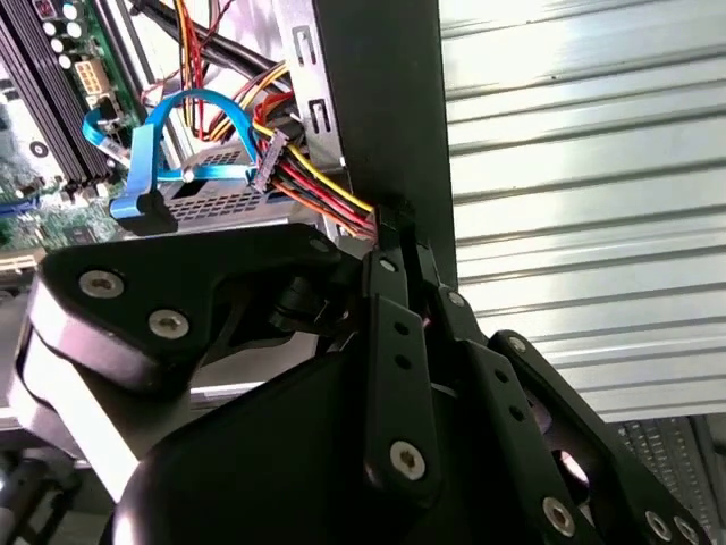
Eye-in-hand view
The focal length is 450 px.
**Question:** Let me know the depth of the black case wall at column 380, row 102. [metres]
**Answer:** 0.147

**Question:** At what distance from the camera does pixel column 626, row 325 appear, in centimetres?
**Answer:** 43.0

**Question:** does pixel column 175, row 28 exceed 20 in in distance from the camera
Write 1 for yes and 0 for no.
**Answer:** 0

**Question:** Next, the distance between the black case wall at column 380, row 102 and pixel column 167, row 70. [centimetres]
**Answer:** 22.0

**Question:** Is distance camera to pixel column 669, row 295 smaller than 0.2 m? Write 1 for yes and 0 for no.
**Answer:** 0

